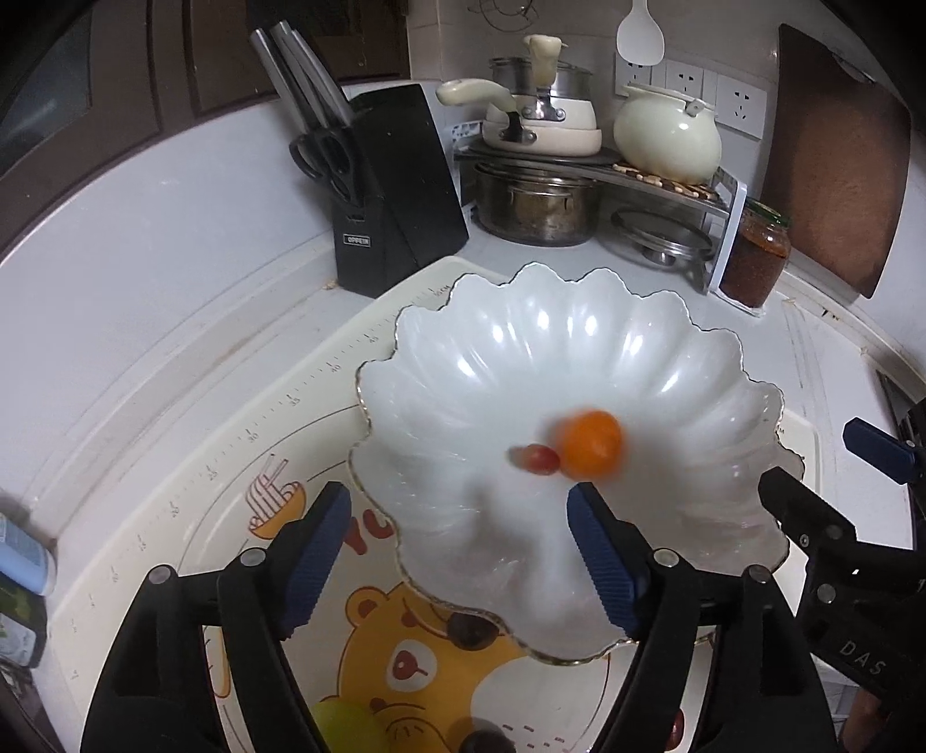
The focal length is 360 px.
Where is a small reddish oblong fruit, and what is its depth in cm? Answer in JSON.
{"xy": [535, 459], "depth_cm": 23.1}
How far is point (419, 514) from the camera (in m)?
0.18
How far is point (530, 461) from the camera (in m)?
0.23
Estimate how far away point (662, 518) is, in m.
0.20
